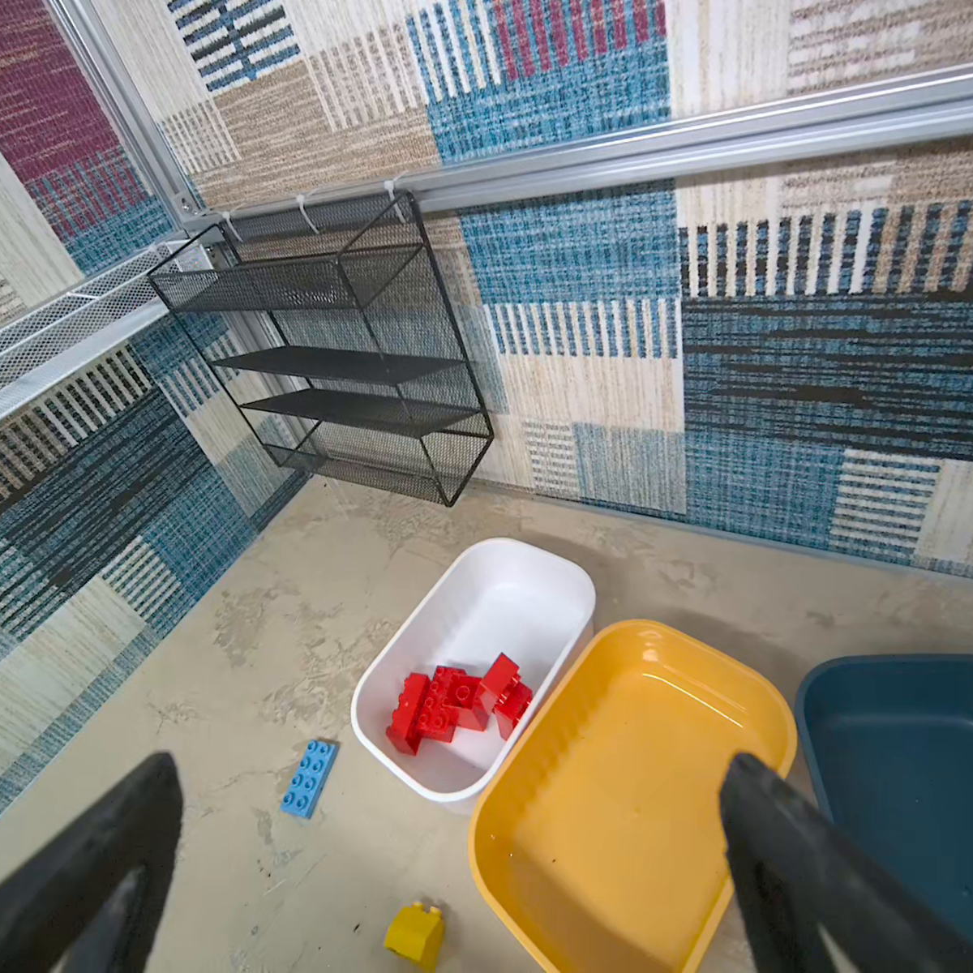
By how much, and which way, is the yellow tub located at <599, 846> off to the side of the gripper in meters? No need to be exact. -> For the yellow tub located at <599, 846>: 0.12m to the right.
Where does the small yellow lego located at <415, 934> sit relative to the end effector, in its frame, along all three axes in meters? No need to be exact. -> It's 0.02m to the left, 0.37m down and 0.16m forward.
how far is the yellow tub located at <599, 846> in front of gripper along the direction its pointing
Give it in meters. No need to be exact. -> About 0.20m, forward only.
Identify whether the end effector should move up or down in the wrist image to point at the yellow tub located at <599, 846>. -> Shift down.
